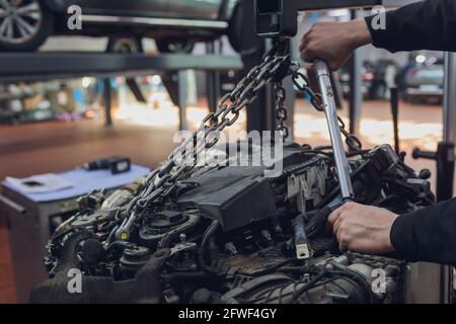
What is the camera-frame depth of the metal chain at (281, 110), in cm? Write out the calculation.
Opposite edges: (279, 80), (283, 141)
Physical size across the view: about 14.1 cm
Size in pixels = sqrt((283 - 279)^2 + (141 - 80)^2) = 61 px
Focal length: about 500 px
Depth = focal length * physical size / size in pixels = 500 * 14.1 / 61 = 115.6 cm
